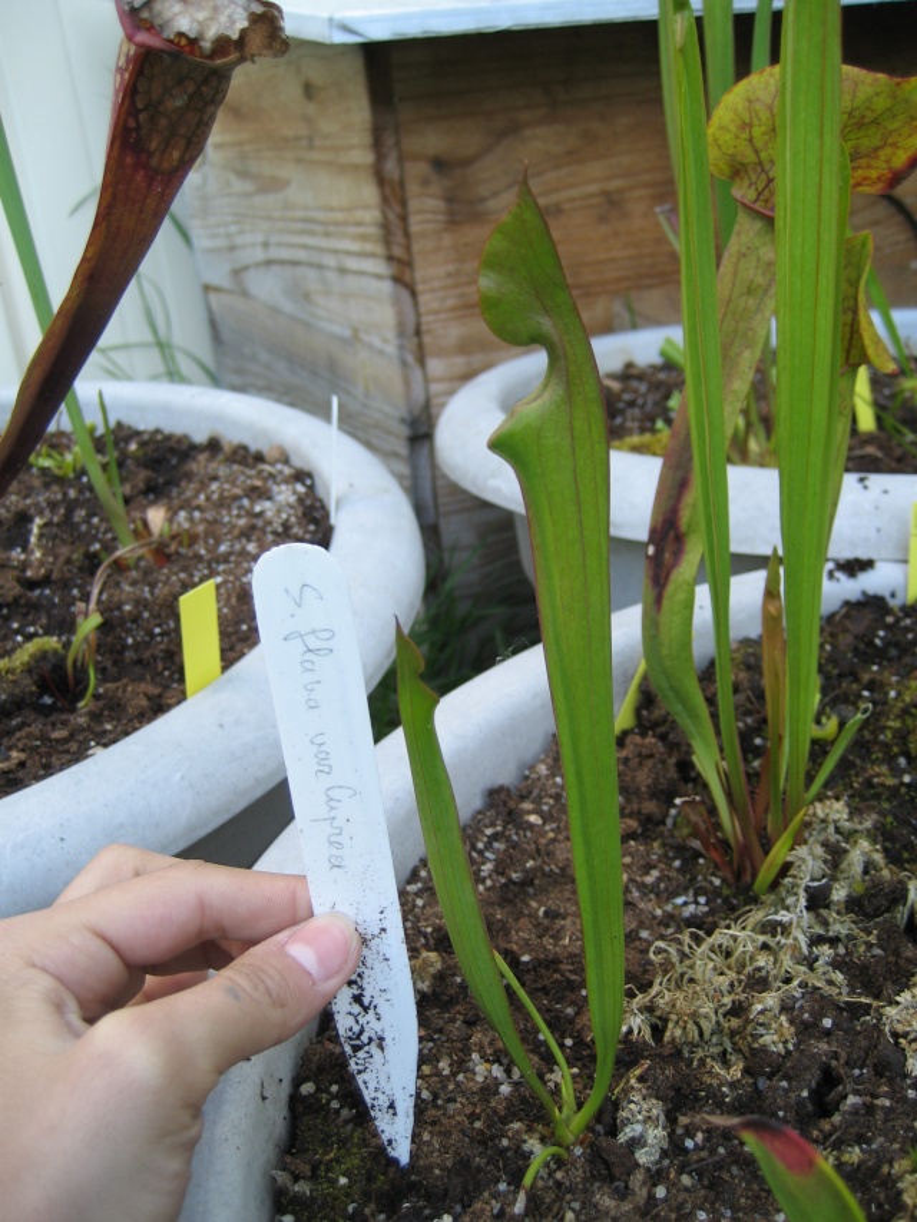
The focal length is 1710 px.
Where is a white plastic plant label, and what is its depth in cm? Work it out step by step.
Pixel: (343, 818)
Endpoints: (291, 543), (403, 1162)
Size in pixels = sqrt((403 - 291)^2 + (1162 - 543)^2) = 629 px
Actual size ≈ 13.7 cm
Distance = focal length * actual size / size in pixels = 1710 * 13.7 / 629 = 37.2 cm
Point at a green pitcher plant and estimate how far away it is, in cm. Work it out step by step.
Pixel: (576, 668)
Endpoints: (526, 188), (533, 1176)
Size in pixels = sqrt((533 - 526)^2 + (1176 - 188)^2) = 988 px
Actual size ≈ 19.4 cm
Distance = focal length * actual size / size in pixels = 1710 * 19.4 / 988 = 33.6 cm
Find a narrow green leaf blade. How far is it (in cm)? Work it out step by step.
Pixel: (452, 857)
Endpoints: (400, 625), (550, 1115)
Size in pixels = sqrt((550 - 400)^2 + (1115 - 625)^2) = 512 px
Actual size ≈ 11.0 cm
Distance = focal length * actual size / size in pixels = 1710 * 11.0 / 512 = 36.7 cm
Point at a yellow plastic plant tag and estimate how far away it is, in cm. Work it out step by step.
Pixel: (199, 636)
Endpoints: (198, 691), (199, 585)
Size in pixels = sqrt((199 - 198)^2 + (691 - 585)^2) = 106 px
Actual size ≈ 3.4 cm
Distance = focal length * actual size / size in pixels = 1710 * 3.4 / 106 = 54.8 cm
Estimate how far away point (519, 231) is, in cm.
30.1
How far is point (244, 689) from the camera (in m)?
0.53
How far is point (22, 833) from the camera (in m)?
0.47
